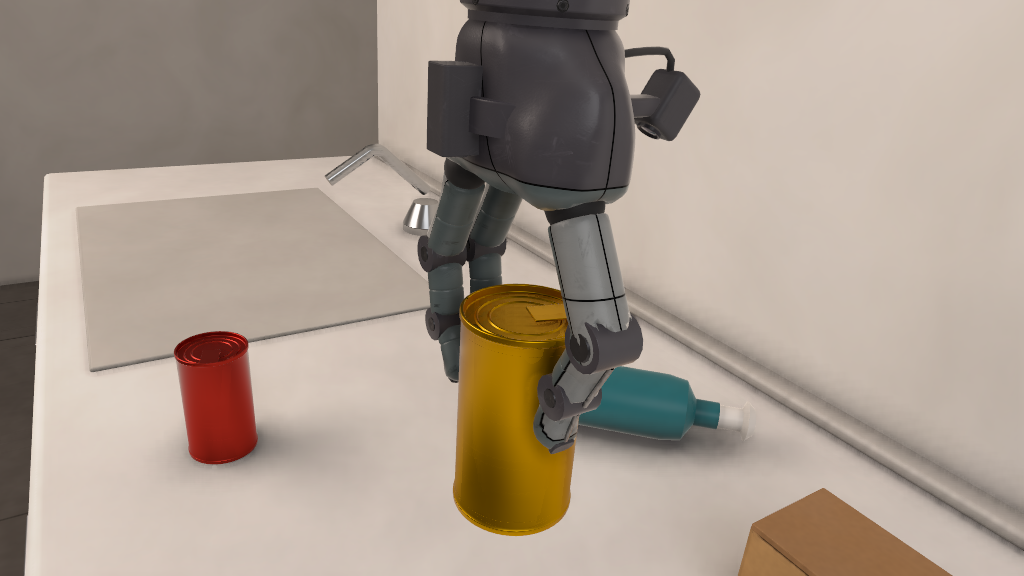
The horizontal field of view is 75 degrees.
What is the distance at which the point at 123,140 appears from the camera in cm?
286.6

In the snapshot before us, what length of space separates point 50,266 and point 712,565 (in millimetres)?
929

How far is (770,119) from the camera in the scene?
71.5 cm

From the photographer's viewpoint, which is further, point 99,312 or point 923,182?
point 99,312

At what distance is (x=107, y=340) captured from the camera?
0.744 m

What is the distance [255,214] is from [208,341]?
65.3 cm

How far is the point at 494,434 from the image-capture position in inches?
11.12

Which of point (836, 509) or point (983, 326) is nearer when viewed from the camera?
point (836, 509)

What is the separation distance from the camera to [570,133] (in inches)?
8.42

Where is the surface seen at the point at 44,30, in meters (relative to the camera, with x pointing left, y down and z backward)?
(1.814, -0.999, -2.589)

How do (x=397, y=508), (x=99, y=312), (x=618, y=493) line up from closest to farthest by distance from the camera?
1. (x=397, y=508)
2. (x=618, y=493)
3. (x=99, y=312)

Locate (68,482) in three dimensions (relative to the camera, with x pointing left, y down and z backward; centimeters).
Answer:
(36.1, 15.8, -54.3)

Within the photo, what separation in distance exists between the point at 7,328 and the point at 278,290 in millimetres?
2259

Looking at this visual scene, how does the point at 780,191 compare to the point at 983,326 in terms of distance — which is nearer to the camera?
the point at 983,326

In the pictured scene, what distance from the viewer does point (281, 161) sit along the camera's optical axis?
5.091 ft

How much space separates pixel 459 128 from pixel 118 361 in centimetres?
63.5

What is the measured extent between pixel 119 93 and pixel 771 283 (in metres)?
2.932

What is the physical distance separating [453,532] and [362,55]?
3.124 m

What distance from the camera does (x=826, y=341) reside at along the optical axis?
700mm

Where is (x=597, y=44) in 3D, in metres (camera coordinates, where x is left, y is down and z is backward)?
(-0.028, -0.080, -0.220)

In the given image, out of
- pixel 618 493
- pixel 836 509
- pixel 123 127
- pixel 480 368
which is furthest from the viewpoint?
pixel 123 127

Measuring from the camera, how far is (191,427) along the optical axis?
1.853 feet

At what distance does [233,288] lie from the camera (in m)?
0.891
